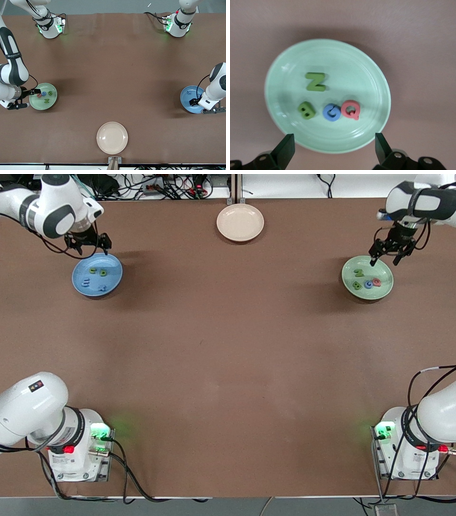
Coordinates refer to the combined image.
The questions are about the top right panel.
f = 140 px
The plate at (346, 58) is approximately 7.7 in in width.
